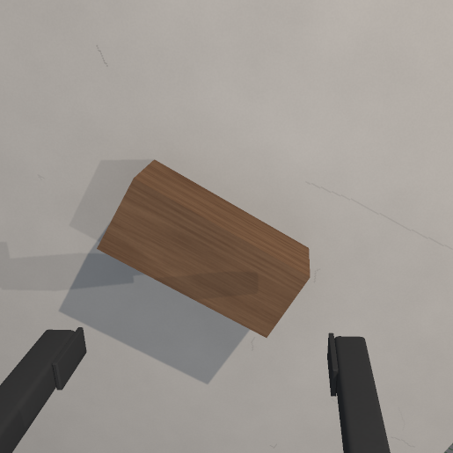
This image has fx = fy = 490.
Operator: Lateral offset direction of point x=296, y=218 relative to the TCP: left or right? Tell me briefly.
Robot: Easy: right.
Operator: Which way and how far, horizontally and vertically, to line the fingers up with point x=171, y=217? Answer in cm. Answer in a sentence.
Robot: Move 2.0 centimetres to the left and 2.4 centimetres up to align with point x=171, y=217.
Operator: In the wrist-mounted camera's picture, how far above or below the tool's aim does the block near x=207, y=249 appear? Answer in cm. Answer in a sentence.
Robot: Moving 1.0 centimetres up aligns it.
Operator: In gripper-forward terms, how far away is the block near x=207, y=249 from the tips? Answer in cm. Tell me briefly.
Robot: 4.8 centimetres more.
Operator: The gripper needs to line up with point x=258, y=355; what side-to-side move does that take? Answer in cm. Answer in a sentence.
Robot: It comes to 0.9 centimetres to the right.
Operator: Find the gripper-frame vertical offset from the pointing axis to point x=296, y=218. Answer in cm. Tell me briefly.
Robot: 1.3 centimetres up in the wrist view.
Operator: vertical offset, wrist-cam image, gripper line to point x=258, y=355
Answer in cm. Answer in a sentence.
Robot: That's 6.2 centimetres down, gripper frame.
